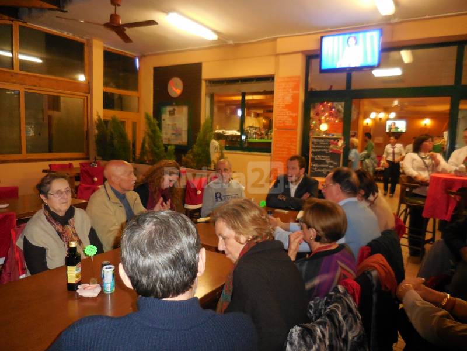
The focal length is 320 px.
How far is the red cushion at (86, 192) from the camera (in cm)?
443.8
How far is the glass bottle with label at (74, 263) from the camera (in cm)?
167.5
